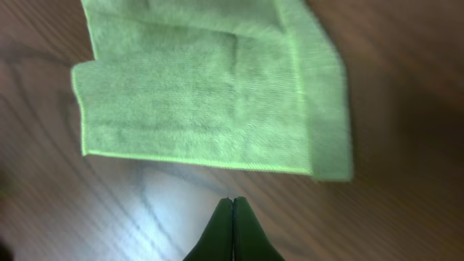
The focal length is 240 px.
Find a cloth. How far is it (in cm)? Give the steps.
Location: (210, 88)
Edges: (74, 90), (346, 90)
Apparent size = 346 - 74 = 272 px
Real size ≈ 27.7 cm
Depth = focal length * real size / apparent size = 240 * 27.7 / 272 = 24.4 cm
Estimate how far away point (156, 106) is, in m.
0.242
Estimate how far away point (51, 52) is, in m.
0.265
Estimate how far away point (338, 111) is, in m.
0.214
